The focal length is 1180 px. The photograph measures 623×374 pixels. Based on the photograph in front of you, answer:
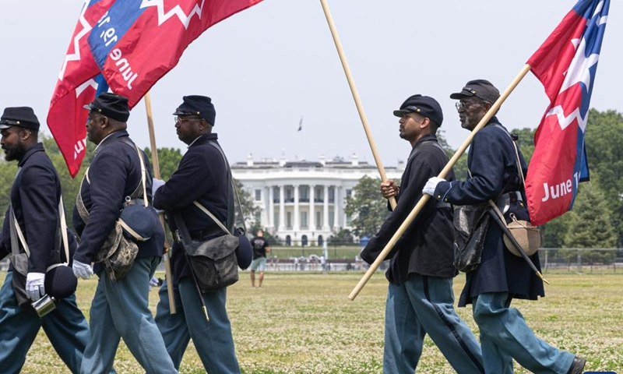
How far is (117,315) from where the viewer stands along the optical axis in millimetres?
7922

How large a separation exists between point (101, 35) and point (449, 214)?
3.16 m

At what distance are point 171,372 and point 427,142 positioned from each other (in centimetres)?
254

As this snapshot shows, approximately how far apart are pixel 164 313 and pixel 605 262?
4798cm

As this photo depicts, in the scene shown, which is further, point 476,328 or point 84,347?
point 476,328

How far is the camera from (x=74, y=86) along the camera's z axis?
31.8ft

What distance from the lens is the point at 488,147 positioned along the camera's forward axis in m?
8.02

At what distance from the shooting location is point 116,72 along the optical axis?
30.3 feet

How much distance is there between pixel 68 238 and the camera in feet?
28.5

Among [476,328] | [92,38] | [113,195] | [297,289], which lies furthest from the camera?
[297,289]

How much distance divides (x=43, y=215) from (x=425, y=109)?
9.59ft

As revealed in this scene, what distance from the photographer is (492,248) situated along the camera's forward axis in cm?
801

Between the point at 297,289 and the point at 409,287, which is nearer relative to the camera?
the point at 409,287

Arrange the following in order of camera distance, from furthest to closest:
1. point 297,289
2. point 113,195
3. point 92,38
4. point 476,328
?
point 297,289 → point 476,328 → point 92,38 → point 113,195

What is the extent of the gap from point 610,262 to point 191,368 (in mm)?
45649

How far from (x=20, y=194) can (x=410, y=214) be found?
2.74 m

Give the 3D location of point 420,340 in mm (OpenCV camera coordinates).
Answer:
(802, 1121, 8656)

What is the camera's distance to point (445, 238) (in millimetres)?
8594

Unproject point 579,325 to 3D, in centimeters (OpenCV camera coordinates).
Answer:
(376, 194, 1658)

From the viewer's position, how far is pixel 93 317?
26.6 ft

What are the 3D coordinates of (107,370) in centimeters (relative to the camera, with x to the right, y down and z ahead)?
(-139, 124, 801)

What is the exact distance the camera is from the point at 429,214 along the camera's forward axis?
28.2 feet

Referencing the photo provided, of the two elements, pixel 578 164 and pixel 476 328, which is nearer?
pixel 578 164
